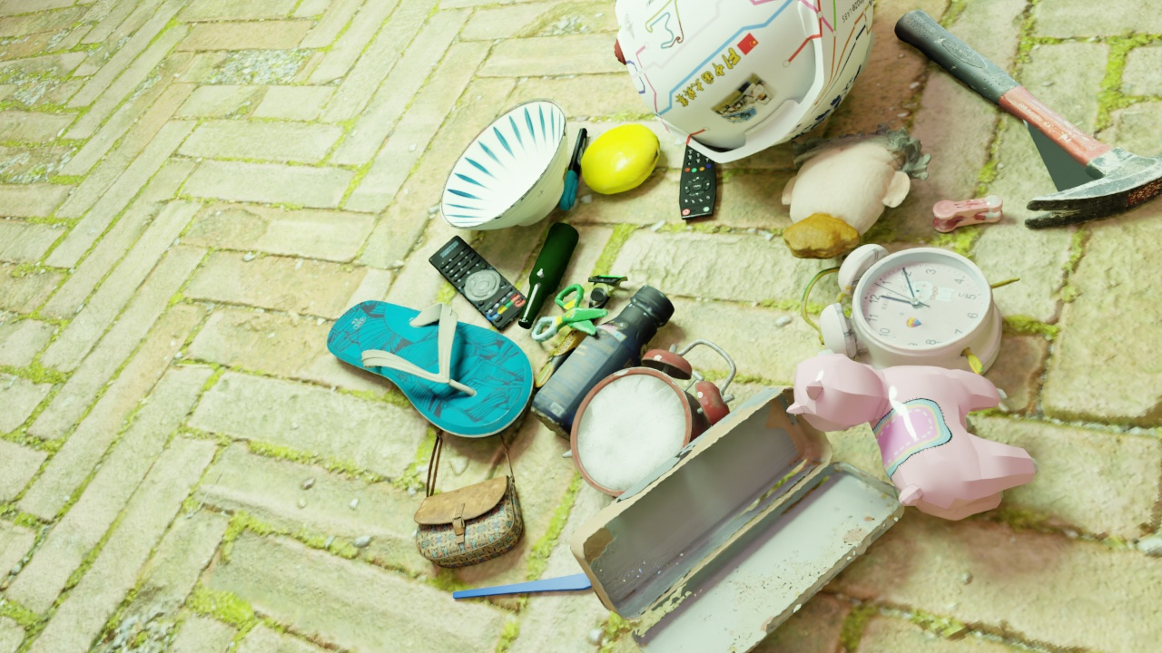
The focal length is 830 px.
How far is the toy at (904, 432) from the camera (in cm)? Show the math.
Opposite edges: (809, 423), (1029, 454)
Physical size parallel to the image plane ≈ 15.8 cm
Apparent size = sqrt((1029 - 809)^2 + (454 - 423)^2) = 222 px
Depth = focal length * physical size / apparent size = 830 * 15.8 / 222 = 59.1 cm
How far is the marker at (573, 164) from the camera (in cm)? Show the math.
Opposite edges: (583, 127), (565, 210)
Physical size parallel to the image plane ≈ 9.7 cm
Apparent size = sqrt((583 - 565)^2 + (210 - 127)^2) = 85 px
Depth = focal length * physical size / apparent size = 830 * 9.7 / 85 = 94.7 cm
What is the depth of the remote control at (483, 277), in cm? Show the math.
Opposite edges: (442, 245), (517, 317)
Physical size parallel to the image plane ≈ 11.2 cm
Apparent size = sqrt((517 - 442)^2 + (317 - 245)^2) = 104 px
Depth = focal length * physical size / apparent size = 830 * 11.2 / 104 = 89.4 cm
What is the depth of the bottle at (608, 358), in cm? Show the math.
Opposite edges: (664, 294), (541, 420)
Physical size parallel to the image plane ≈ 16.1 cm
Apparent size = sqrt((664 - 541)^2 + (420 - 294)^2) = 176 px
Depth = focal length * physical size / apparent size = 830 * 16.1 / 176 = 75.9 cm
